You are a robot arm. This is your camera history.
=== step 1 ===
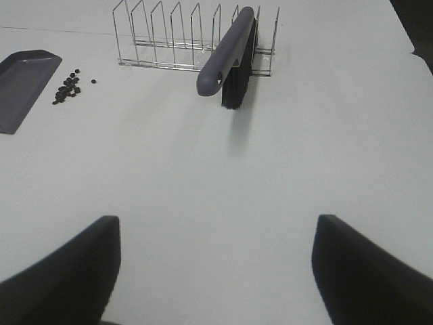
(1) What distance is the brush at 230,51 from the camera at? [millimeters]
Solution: 439 mm.
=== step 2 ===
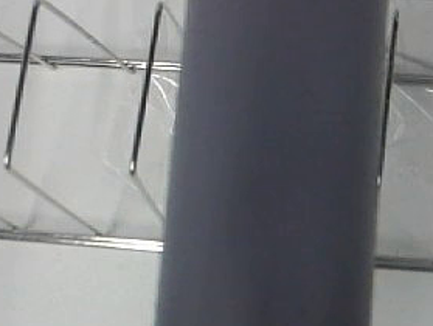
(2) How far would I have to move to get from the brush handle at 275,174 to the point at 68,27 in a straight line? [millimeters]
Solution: I get 301 mm.
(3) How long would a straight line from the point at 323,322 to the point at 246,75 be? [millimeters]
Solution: Roughly 32 mm in a straight line.
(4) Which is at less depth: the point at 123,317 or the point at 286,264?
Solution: The point at 286,264 is closer to the camera.
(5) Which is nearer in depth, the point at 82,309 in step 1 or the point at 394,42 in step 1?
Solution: The nearer one is the point at 82,309 in step 1.
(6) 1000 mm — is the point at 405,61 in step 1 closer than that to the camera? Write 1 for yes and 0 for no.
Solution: 1
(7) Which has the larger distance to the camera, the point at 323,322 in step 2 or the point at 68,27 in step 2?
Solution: The point at 68,27 in step 2 is deeper.
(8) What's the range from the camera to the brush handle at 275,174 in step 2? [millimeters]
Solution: Approximately 94 mm.
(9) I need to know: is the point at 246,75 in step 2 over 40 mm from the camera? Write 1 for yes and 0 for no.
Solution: 1
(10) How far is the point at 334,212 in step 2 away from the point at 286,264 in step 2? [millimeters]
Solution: It's about 9 mm.
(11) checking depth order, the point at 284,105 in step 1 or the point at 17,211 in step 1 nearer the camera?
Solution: The point at 17,211 in step 1 is the nearer one.
